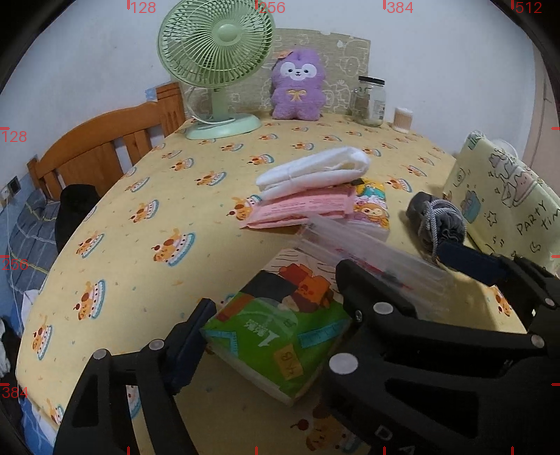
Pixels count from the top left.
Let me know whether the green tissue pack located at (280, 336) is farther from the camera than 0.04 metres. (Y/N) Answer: Y
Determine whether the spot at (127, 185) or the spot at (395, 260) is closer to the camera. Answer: I'd say the spot at (395, 260).
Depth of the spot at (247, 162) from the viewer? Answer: It's about 0.275 metres away.
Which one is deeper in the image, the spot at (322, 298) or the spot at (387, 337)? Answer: Looks like the spot at (322, 298).
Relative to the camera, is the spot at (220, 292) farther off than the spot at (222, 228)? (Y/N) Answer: N
